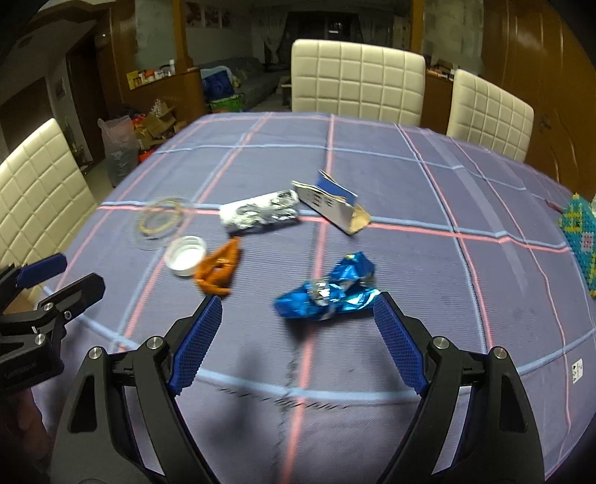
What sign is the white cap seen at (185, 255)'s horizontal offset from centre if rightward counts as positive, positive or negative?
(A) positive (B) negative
(B) negative
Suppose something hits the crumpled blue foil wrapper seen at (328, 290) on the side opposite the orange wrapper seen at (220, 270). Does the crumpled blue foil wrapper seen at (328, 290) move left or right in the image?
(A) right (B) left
(B) left
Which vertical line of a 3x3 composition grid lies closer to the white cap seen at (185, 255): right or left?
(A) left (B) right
(A) left
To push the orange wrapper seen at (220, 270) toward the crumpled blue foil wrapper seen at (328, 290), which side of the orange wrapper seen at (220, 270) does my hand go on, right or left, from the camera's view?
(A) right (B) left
(B) left
